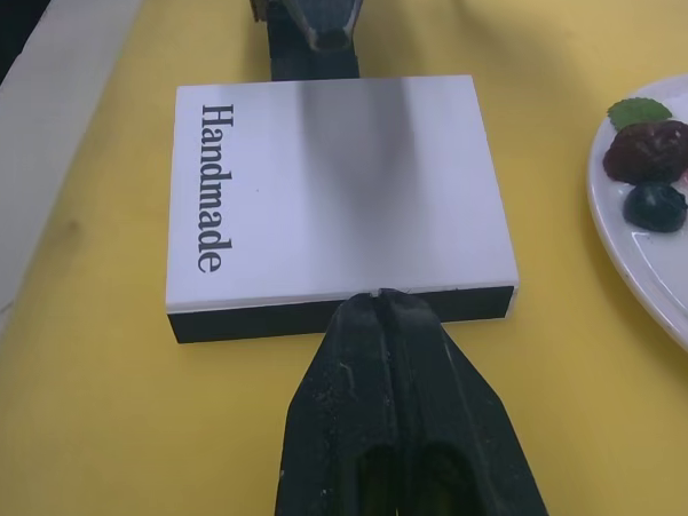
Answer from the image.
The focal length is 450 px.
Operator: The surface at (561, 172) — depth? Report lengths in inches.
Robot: 5.5 in
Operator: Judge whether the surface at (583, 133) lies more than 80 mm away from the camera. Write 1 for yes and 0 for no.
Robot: 1
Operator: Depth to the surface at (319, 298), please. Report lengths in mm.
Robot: 103 mm
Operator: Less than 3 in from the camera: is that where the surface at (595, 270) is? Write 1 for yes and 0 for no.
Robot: 0
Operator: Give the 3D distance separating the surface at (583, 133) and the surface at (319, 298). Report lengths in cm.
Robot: 11.1 cm
